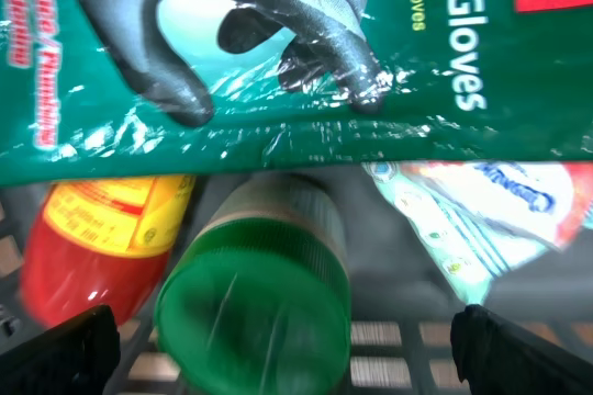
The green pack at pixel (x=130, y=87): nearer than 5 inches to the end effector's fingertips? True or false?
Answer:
true
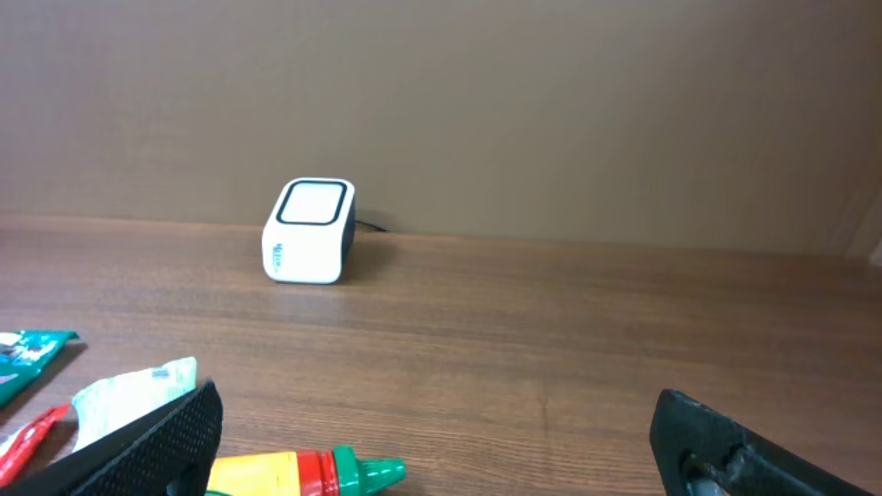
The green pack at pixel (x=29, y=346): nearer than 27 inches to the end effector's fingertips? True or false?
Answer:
true
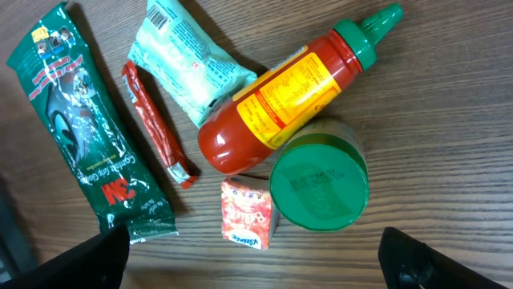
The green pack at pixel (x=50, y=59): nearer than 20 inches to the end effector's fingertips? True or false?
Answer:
true
